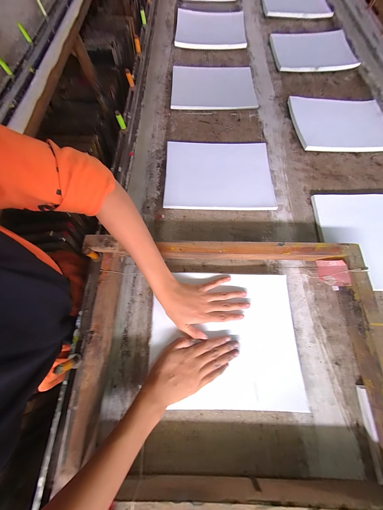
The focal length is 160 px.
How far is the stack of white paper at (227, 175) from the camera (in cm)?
44.0
